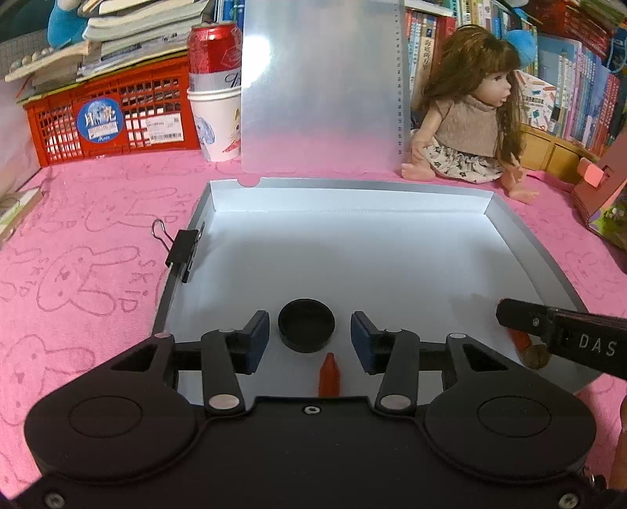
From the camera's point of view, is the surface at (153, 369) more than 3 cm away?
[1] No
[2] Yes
2
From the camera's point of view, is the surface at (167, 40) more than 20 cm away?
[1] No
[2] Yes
2
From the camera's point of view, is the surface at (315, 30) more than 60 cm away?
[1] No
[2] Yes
1
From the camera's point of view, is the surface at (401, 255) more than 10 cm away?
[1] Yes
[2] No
1
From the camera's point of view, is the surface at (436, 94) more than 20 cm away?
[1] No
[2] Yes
2
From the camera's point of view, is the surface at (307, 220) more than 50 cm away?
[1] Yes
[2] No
2
